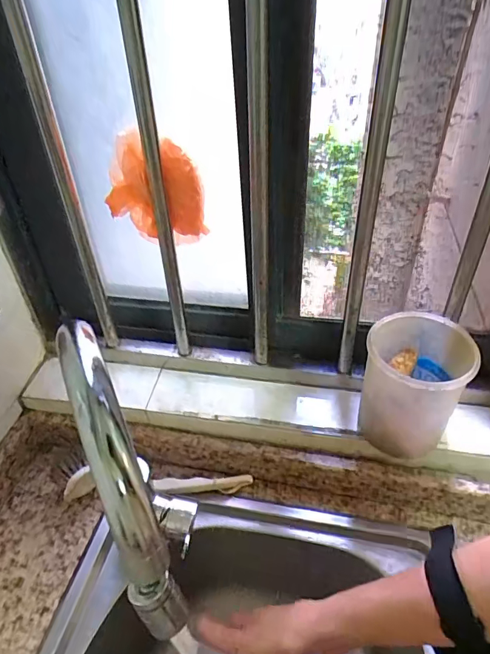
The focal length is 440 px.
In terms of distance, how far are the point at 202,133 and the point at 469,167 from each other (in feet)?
0.98

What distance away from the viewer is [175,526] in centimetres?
45.6

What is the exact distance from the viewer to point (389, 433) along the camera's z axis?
0.44 meters

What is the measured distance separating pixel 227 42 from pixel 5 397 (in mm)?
460

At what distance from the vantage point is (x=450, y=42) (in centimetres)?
38.0

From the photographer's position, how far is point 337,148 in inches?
16.07

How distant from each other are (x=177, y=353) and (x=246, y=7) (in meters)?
0.38

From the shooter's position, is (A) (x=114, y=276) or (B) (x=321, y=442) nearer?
(B) (x=321, y=442)

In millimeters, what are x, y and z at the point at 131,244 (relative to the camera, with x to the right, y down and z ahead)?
(-147, -107, 571)

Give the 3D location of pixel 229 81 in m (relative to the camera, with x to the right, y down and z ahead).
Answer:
(-0.014, -0.225, 0.406)

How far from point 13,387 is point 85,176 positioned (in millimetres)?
275

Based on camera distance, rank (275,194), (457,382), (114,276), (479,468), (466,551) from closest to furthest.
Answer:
1. (466,551)
2. (457,382)
3. (275,194)
4. (479,468)
5. (114,276)

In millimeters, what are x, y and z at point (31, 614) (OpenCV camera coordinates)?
(-212, 285, 439)

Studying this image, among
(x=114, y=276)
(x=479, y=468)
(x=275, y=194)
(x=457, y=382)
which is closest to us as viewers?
(x=457, y=382)

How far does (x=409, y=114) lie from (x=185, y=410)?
0.39 m

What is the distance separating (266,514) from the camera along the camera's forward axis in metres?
0.51

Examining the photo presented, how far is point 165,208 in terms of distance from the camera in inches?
17.72

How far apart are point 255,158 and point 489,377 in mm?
379

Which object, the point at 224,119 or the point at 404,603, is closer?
the point at 404,603

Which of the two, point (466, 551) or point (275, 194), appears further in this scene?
point (275, 194)

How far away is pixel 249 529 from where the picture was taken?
0.51 metres

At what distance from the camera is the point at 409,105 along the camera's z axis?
40.4 cm

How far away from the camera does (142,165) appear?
425 mm
